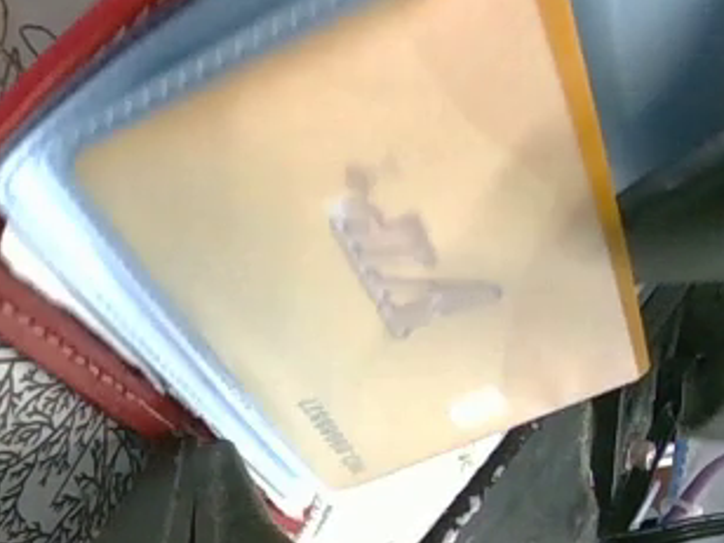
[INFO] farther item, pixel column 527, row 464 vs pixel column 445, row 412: pixel column 527, row 464
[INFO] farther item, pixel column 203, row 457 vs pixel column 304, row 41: pixel column 203, row 457
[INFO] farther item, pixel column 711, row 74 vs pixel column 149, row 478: pixel column 711, row 74
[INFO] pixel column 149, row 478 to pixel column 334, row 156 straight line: 4.5 centimetres
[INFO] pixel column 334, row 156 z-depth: 11.3 centimetres
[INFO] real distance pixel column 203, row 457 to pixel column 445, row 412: 4.0 centimetres
